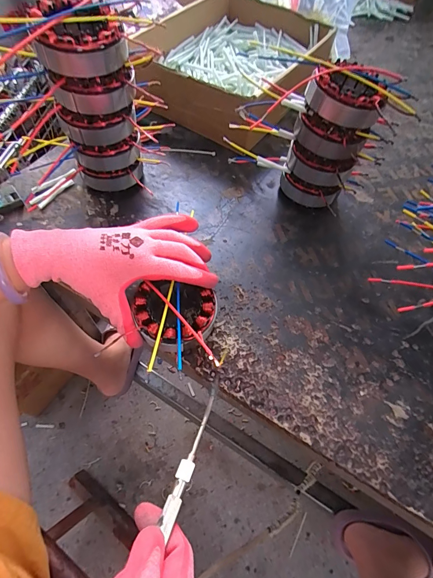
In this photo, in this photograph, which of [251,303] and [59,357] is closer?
[251,303]

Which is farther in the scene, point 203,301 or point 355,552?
point 355,552

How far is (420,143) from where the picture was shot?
56.2 centimetres

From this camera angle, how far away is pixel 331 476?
2.520 ft

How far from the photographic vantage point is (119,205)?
43.9 cm

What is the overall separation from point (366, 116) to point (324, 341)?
248 mm

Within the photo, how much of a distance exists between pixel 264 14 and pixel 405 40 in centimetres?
39.3

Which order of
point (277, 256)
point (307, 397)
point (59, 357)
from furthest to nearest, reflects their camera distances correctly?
point (59, 357), point (277, 256), point (307, 397)

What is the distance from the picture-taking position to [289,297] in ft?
1.252

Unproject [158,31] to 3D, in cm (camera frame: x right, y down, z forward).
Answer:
(-9.7, -43.2, 53.3)

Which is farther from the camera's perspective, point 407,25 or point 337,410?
point 407,25

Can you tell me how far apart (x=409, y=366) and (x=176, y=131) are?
0.465 meters

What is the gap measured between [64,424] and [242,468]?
462 mm

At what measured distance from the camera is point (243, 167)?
48.8 centimetres

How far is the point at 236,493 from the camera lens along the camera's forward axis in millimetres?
745

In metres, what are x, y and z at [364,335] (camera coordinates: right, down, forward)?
(0.169, 0.053, 0.363)

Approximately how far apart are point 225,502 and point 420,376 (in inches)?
23.46

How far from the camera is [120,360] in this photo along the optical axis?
661 millimetres

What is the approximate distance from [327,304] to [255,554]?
63.6 cm

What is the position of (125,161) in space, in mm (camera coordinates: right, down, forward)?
(-116, -161, 401)

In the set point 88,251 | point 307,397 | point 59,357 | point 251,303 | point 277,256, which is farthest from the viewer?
point 59,357

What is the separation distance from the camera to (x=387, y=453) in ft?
0.983

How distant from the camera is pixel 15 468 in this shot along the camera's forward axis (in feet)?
1.199
